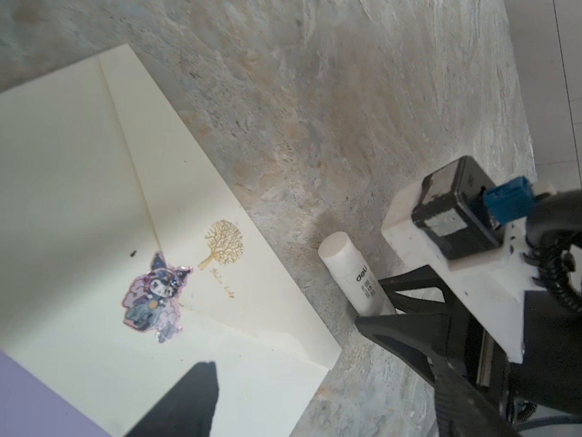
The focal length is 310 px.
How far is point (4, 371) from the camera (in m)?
0.12
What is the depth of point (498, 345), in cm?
16.0
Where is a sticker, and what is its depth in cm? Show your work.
Location: (155, 302)
Endpoints: (132, 283), (180, 307)
Size in pixels = sqrt((180 - 132)**2 + (307 - 283)**2) = 54 px
Real size ~ 2.5 cm
Depth = focal length * real size / size in pixels = 310 * 2.5 / 54 = 14.4 cm
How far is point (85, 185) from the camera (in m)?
0.14
